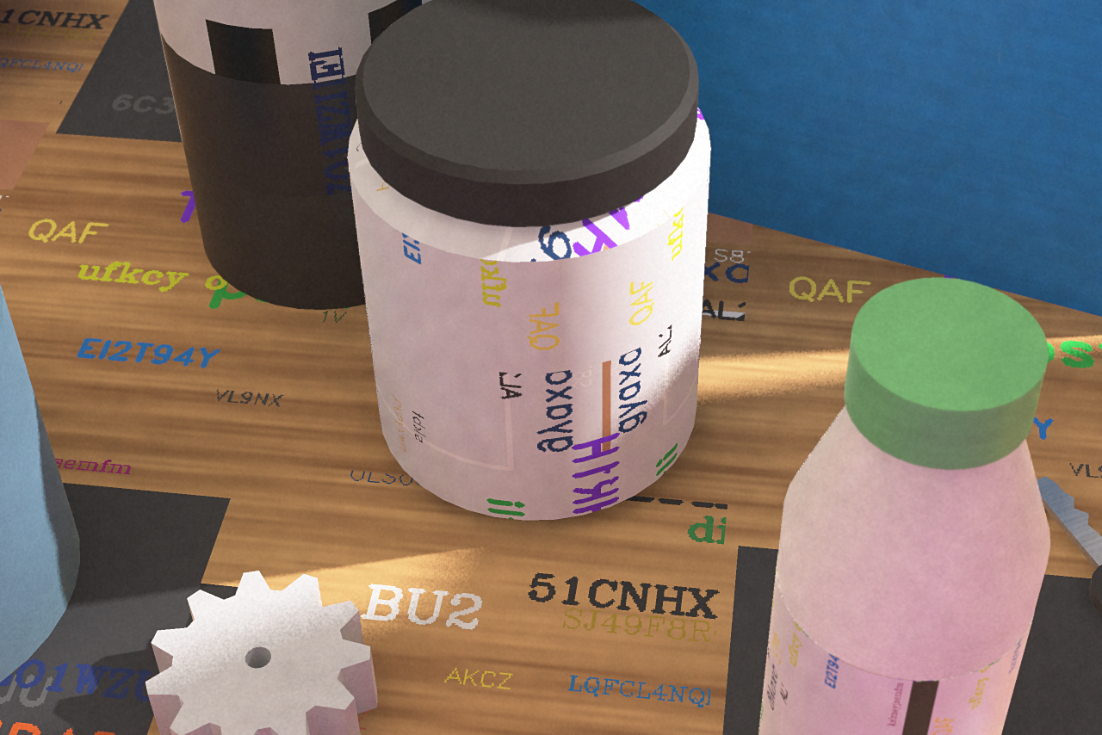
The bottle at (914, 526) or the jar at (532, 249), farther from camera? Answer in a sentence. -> Of the two, the bottle at (914, 526) and the jar at (532, 249), the farther is the jar.
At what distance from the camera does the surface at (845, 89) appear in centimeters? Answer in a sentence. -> From the look of it, the surface at (845, 89) is 47.3 cm from the camera.
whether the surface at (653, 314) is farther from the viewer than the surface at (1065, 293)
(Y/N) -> N
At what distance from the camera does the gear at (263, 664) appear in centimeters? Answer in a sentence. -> In this image, the depth of the gear at (263, 664) is roughly 39.5 cm.
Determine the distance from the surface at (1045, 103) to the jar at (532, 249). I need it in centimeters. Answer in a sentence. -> Going straight from the surface at (1045, 103) to the jar at (532, 249) covers 15.6 cm.
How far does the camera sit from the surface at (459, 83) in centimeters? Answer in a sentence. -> From the viewpoint of this photo, the surface at (459, 83) is 38.5 cm away.
